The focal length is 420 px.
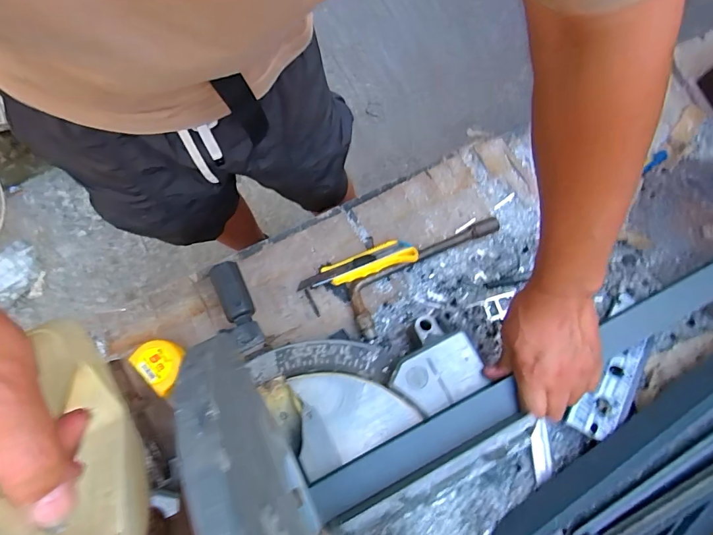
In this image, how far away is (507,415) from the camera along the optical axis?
0.454 metres

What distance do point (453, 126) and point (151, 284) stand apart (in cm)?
114.3

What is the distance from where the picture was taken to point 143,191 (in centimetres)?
62.8

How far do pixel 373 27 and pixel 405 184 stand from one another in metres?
1.215

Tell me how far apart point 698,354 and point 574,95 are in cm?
49.3

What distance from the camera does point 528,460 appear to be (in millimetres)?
528

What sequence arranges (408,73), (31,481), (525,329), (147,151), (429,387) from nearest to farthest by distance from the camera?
(31,481) → (525,329) → (429,387) → (147,151) → (408,73)

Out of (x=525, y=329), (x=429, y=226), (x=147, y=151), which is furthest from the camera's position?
(x=429, y=226)

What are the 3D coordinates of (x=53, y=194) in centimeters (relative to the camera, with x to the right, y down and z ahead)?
(-99.9, -24.2, 137.6)

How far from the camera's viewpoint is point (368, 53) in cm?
153.9

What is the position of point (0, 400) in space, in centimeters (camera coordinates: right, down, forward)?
(-15.7, 5.8, 18.4)

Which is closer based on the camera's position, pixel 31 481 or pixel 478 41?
pixel 31 481

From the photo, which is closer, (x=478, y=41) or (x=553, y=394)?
(x=553, y=394)

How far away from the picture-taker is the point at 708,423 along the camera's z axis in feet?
1.687

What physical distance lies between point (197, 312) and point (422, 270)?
12.75 inches

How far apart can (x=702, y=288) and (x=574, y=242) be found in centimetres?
44.0

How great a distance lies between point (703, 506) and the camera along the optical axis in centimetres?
50.6

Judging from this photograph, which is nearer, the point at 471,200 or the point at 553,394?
the point at 553,394

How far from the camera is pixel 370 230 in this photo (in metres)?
0.624

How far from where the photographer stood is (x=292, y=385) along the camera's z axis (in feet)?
1.572

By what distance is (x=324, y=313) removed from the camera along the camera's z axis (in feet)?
1.899

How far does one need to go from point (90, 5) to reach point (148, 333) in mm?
427

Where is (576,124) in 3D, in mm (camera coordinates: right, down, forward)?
(167, -109, 317)
